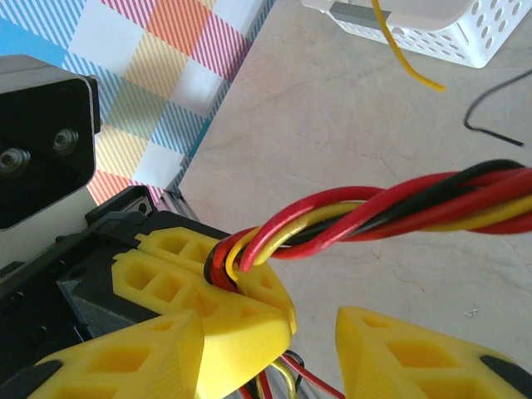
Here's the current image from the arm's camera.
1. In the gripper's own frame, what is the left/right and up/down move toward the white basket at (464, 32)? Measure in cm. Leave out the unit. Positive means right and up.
[15.3, 7.8]
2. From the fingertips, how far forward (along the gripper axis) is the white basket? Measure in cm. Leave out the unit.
21.4
